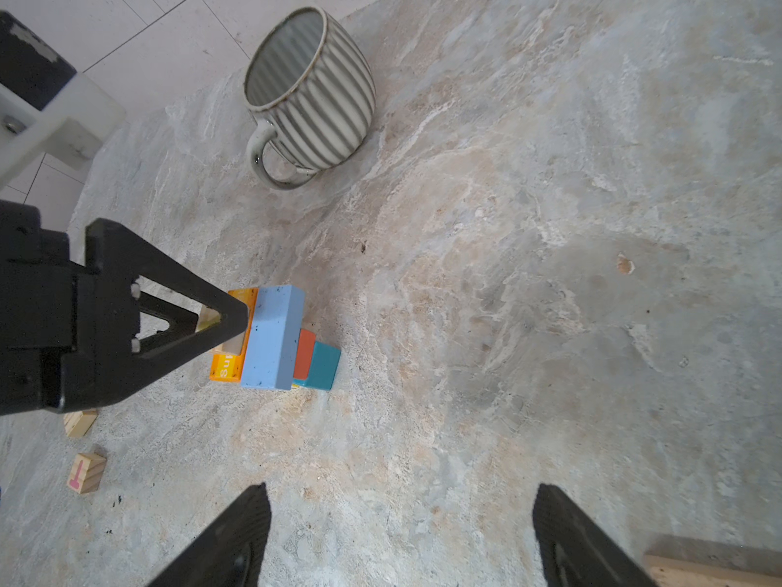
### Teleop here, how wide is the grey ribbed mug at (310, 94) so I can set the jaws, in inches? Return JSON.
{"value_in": 3.9}

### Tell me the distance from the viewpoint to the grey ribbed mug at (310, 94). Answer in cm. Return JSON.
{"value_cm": 23.4}

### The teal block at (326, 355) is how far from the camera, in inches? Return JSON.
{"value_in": 9.3}

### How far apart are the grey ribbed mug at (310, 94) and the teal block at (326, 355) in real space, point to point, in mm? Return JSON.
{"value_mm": 175}

